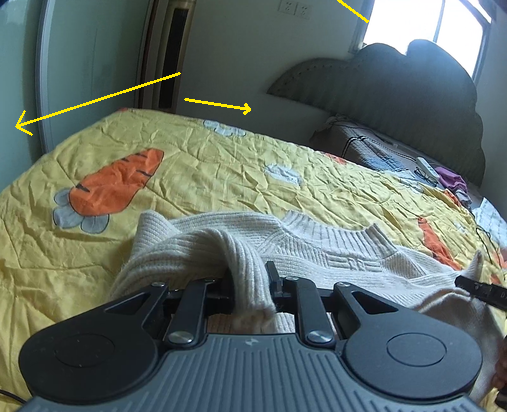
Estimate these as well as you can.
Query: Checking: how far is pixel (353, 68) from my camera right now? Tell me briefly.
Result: Estimated at 106.3 centimetres.
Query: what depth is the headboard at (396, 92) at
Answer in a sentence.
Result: I'd estimate 110.7 centimetres.
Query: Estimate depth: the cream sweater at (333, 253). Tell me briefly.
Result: Around 28.0 centimetres.
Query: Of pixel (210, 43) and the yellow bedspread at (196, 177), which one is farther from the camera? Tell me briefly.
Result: Farther: pixel (210, 43)
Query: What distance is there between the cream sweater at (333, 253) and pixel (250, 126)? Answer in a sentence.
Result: The distance is about 115.8 centimetres.
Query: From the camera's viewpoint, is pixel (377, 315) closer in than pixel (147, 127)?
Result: Yes
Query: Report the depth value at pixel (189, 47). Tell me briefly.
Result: Roughly 100.5 centimetres.
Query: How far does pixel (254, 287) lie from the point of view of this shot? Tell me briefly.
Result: Estimated at 9.8 centimetres.
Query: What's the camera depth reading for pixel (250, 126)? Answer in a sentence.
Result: That's 130.0 centimetres.
